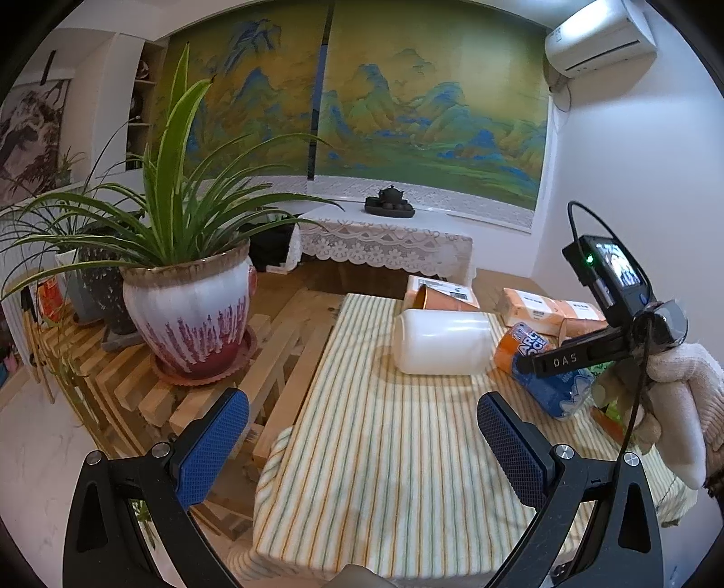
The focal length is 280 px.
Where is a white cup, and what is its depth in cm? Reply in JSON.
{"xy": [431, 342], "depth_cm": 27.5}
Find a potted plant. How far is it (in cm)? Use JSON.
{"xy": [184, 264], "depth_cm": 20.6}
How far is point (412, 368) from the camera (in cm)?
28.9
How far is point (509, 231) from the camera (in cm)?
164.1
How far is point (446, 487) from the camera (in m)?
0.186
